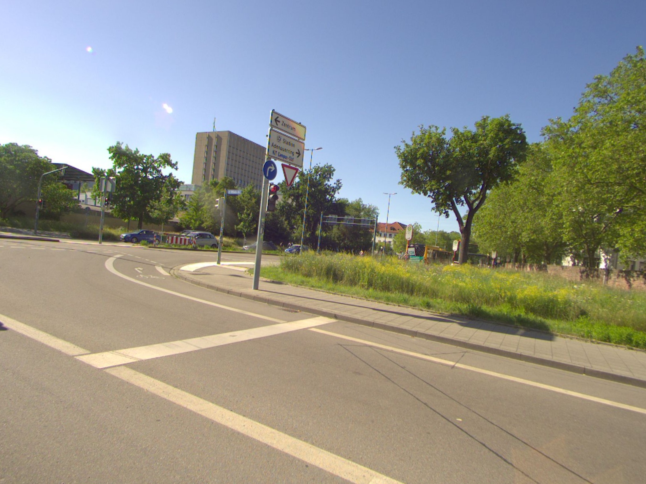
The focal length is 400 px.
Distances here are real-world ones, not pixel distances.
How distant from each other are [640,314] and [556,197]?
86.8 feet

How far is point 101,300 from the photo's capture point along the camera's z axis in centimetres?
802

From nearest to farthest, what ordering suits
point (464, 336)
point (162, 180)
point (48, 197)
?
point (464, 336), point (48, 197), point (162, 180)

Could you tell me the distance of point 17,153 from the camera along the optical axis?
38.2 m

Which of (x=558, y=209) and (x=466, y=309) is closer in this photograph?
(x=466, y=309)

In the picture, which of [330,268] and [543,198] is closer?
[330,268]

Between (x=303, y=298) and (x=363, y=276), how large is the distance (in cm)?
363

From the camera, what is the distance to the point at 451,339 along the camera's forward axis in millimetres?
8416

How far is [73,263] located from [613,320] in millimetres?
16778

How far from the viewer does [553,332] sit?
10167 millimetres

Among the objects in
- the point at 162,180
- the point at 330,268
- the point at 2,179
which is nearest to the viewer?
the point at 330,268

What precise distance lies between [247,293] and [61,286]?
4.56 metres

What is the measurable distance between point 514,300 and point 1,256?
16635 millimetres

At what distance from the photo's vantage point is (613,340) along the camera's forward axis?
31.7ft

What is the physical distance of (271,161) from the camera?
1204 centimetres

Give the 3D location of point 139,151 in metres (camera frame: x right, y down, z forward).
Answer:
(-23.48, -11.18, 50.08)

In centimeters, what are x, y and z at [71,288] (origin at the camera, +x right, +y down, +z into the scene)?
(-580, 104, 883)

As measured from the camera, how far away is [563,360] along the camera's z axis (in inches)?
300

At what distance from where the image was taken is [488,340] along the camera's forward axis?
8.67 meters

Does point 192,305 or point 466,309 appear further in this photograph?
point 466,309

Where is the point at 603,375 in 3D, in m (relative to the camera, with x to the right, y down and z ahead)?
(4.90, 2.25, 7.20)

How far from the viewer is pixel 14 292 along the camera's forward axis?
24.4 ft

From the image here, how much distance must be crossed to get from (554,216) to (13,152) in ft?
169
